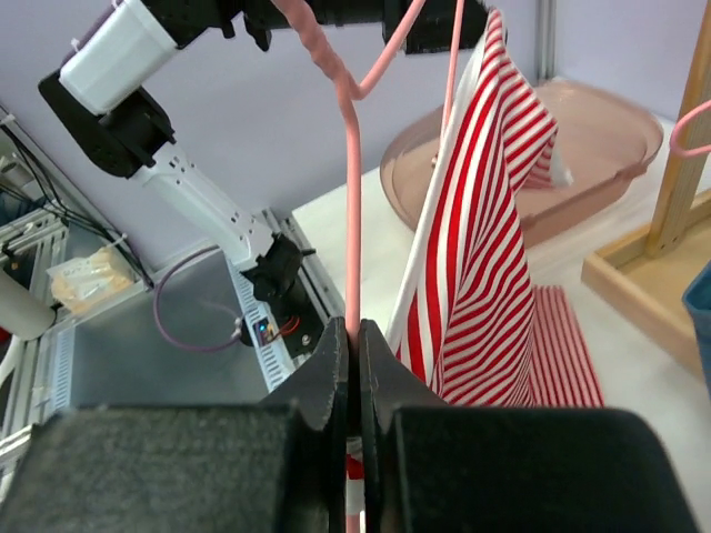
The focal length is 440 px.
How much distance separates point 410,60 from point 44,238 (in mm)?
1049

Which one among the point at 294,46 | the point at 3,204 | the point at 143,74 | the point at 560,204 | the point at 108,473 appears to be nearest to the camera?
the point at 108,473

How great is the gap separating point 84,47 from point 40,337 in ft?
2.328

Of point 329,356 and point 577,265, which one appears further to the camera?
point 577,265

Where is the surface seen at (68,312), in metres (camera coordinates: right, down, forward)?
(-0.622, 0.088, 0.917)

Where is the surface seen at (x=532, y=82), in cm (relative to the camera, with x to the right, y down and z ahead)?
(42.1, -46.0, 105.1)

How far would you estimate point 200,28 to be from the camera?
1.168 ft

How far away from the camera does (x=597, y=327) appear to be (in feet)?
1.908

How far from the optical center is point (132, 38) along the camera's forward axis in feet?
1.282

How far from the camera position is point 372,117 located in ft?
3.087

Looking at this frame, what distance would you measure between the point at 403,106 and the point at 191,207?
56.8cm

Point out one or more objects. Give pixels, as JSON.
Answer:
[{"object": "thin pink wire hanger", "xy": [352, 222]}]

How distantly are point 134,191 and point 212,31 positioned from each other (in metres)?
0.322

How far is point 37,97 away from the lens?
66.9cm

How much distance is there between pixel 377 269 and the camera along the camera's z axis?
2.502 feet

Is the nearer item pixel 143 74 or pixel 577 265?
pixel 143 74

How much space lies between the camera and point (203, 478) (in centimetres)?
3.0

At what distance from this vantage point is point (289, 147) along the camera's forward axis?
2.979ft
